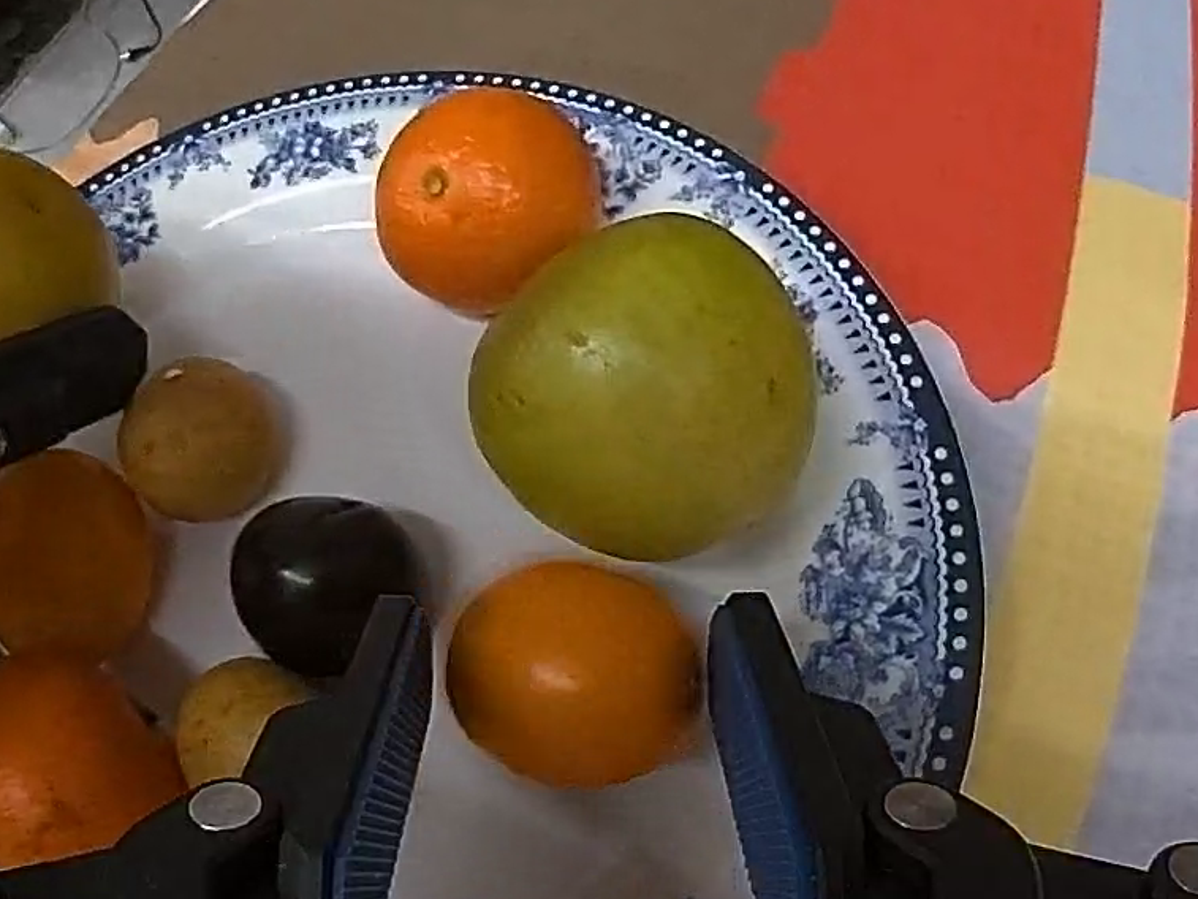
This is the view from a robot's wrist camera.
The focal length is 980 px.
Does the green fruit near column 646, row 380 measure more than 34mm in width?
yes
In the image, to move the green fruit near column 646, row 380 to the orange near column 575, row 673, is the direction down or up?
down
